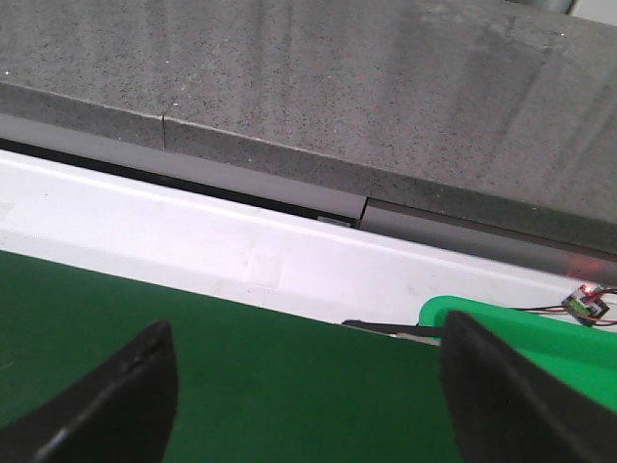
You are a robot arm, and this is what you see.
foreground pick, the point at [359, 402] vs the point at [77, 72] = point at [359, 402]
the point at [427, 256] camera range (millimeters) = 536
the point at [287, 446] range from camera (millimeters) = 302
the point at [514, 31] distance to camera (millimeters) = 812
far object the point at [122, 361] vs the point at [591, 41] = point at [591, 41]
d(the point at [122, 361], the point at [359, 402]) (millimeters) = 264
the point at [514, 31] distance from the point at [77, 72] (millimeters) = 687
